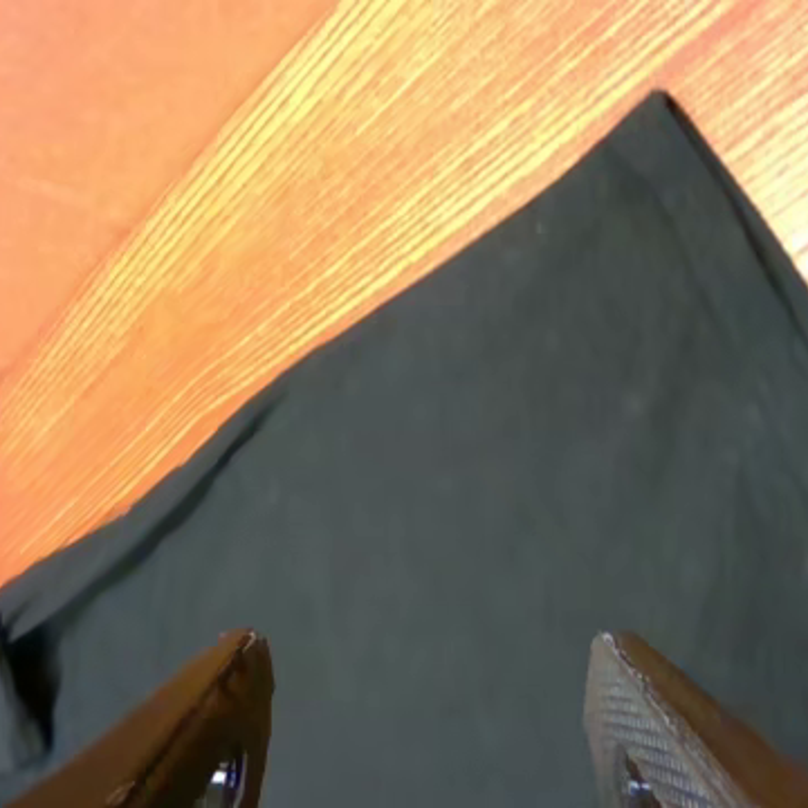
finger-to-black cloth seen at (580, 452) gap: 155 millimeters
